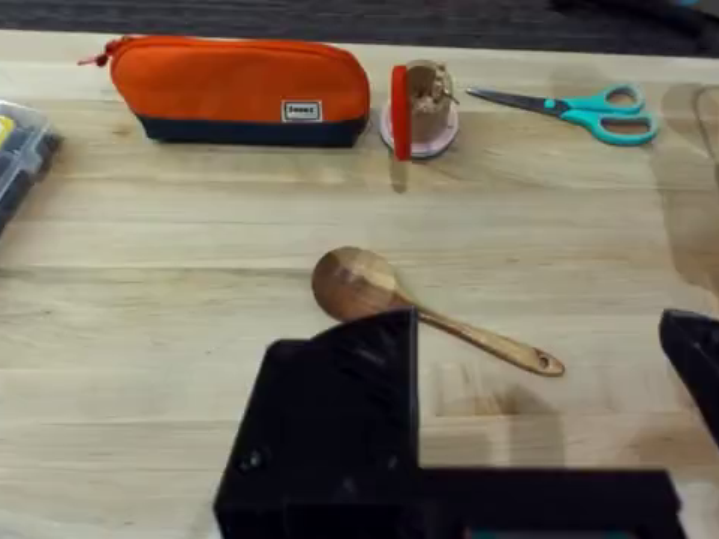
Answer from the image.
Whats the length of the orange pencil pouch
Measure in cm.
Roughly 23.2 cm.

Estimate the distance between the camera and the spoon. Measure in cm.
Roughly 49.8 cm.

